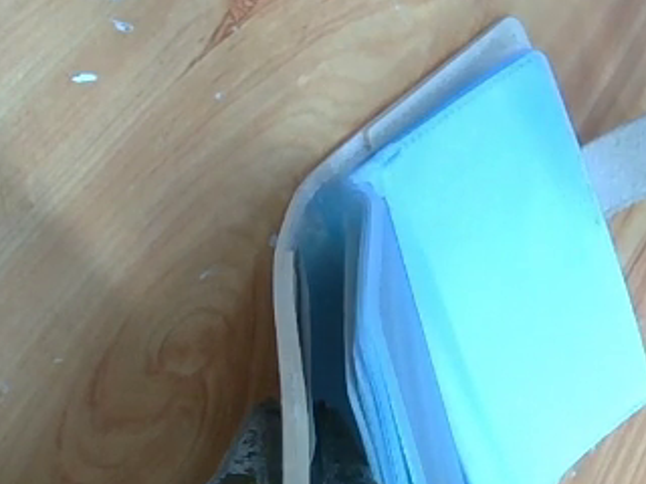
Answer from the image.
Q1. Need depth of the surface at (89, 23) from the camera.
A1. about 13.6 centimeters

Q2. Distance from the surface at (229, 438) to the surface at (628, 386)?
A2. about 11.4 centimeters

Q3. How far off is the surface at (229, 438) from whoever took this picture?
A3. about 15.5 centimeters

